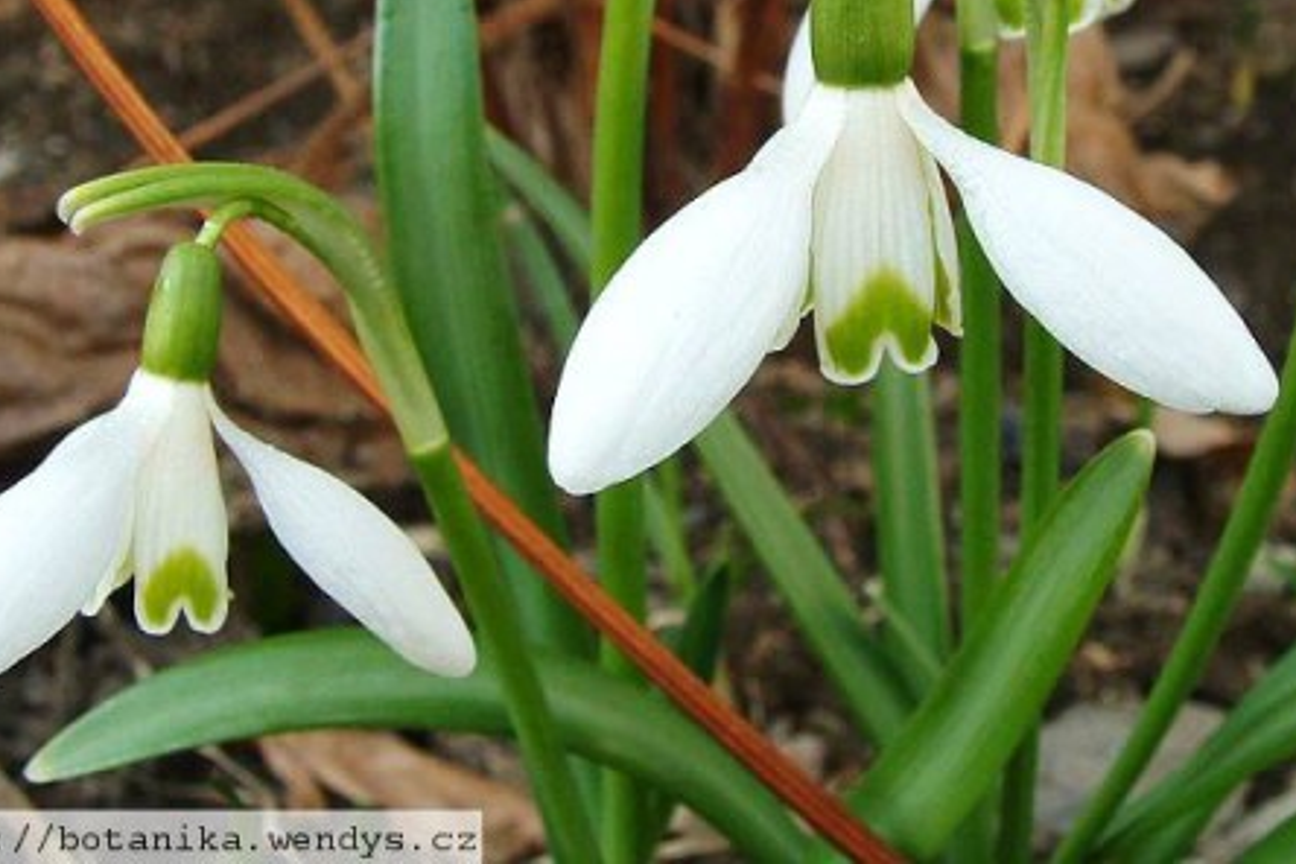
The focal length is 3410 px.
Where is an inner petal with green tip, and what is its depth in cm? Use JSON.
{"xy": [877, 246], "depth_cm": 19.6}
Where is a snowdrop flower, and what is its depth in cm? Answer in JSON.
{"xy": [877, 255], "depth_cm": 19.6}
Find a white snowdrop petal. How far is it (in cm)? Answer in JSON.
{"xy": [693, 313], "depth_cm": 18.7}
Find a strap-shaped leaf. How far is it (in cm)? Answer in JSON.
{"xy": [450, 202], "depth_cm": 26.1}
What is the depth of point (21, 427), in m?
0.328
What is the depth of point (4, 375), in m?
0.330
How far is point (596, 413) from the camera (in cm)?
18.4
